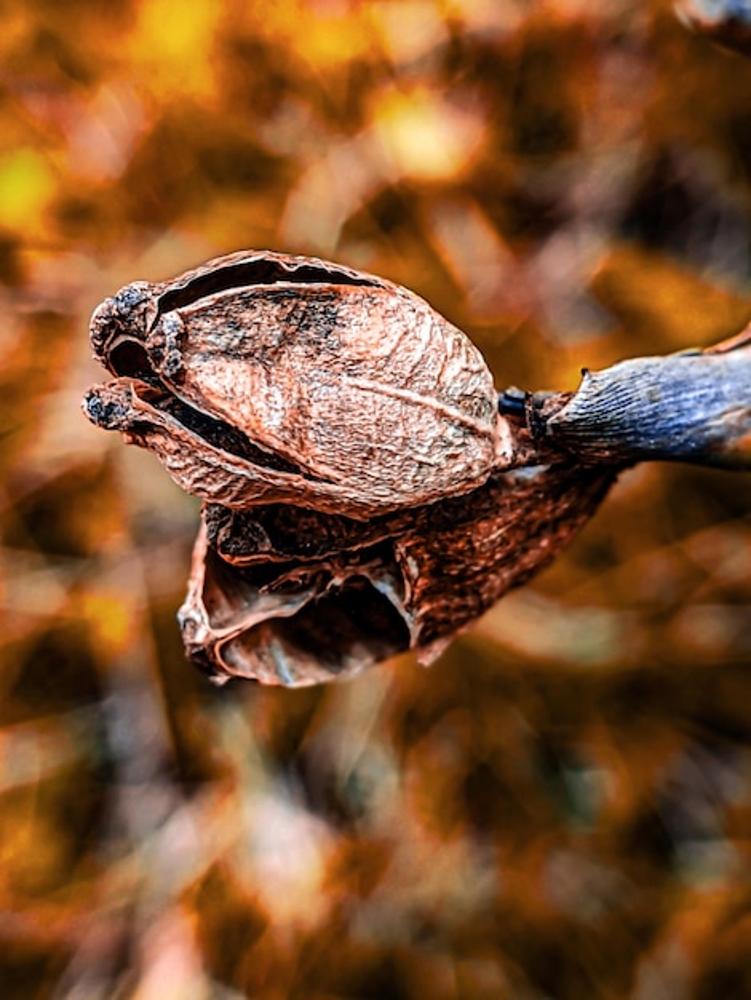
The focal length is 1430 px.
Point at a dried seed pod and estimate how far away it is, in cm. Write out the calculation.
Location: (368, 577)
Opposite edges: (182, 628), (611, 481)
Span in the image = √((611 - 182)² + (628 - 481)²) = 453 px
Physical span ≈ 4.2 cm
Distance = focal length · physical span / span in the image = 1430 · 4.2 / 453 = 13.3 cm
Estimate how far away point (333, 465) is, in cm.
11.5
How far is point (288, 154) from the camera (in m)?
0.19
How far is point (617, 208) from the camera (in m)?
0.19
